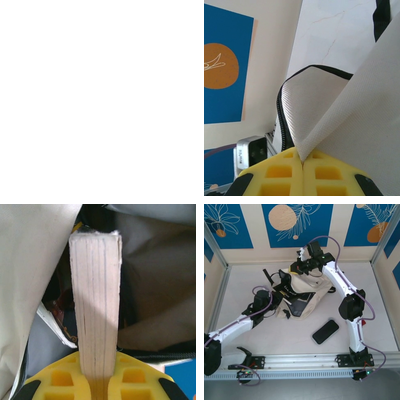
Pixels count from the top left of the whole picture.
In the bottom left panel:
By my estimate, point (162, 249) is 15.0 centimetres from the camera.
By my estimate, the book @ (96, 306) is 5.7 centimetres from the camera.
By my estimate, point (43, 372) is 6.9 centimetres from the camera.
